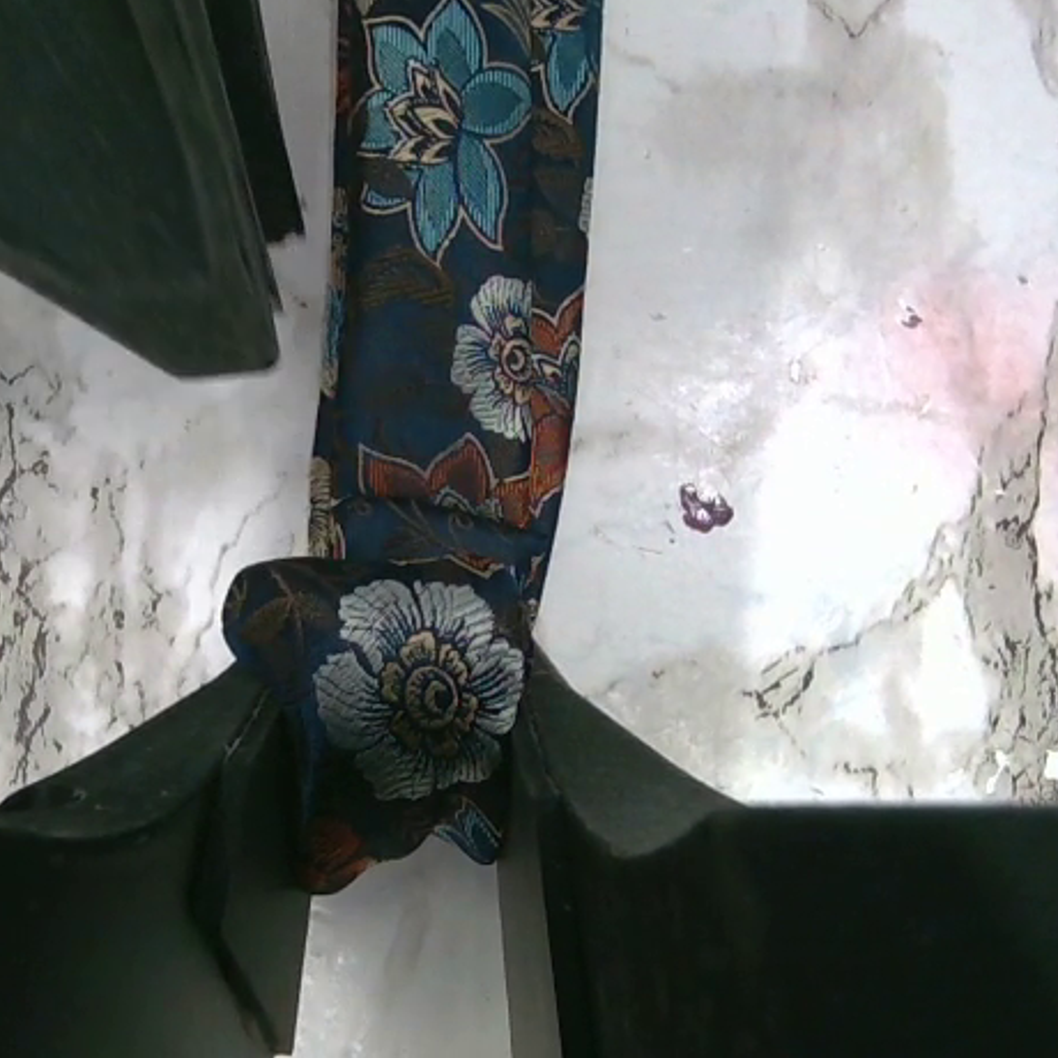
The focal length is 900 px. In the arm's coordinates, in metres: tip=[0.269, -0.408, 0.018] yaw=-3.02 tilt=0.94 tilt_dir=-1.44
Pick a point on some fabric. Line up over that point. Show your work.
Fabric: pixel (389, 640)
Spot straight below the gripper: (406, 639)
Offset right in the image ~ 0.000 m
Offset up in the image ~ 0.002 m
Image right, in the arm's axes = (cos(yaw), sin(yaw)) = (cos(-3.02), sin(-3.02)) = (-0.993, -0.121)
Image up, in the arm's axes = (-sin(yaw), cos(yaw)) = (0.121, -0.993)
Move = offset right * image right + offset up * image up = 0.000 * (-0.993, -0.121) + 0.002 * (0.121, -0.993) = (0.000, -0.002) m
Goal = tip + move = (0.269, -0.408) + (0.000, -0.002) = (0.269, -0.410) m
Distance to move = sqrt(0.000**2 + (-0.002)**2) = 0.002 m
Lined up before moving (within 0.02 m)? 0.002 < 0.02, so yes
